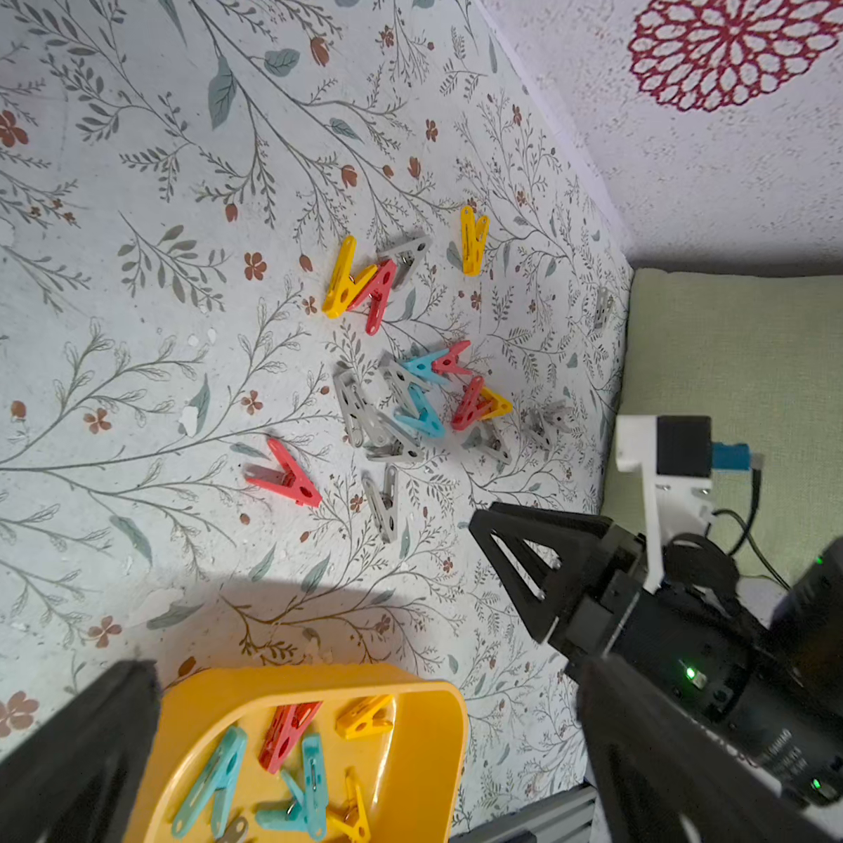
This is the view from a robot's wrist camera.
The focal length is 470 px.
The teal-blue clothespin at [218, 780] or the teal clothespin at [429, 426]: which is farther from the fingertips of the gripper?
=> the teal clothespin
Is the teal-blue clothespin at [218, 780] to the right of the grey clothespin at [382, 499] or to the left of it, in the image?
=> left
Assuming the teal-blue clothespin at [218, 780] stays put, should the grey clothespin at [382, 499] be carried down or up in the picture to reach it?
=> down
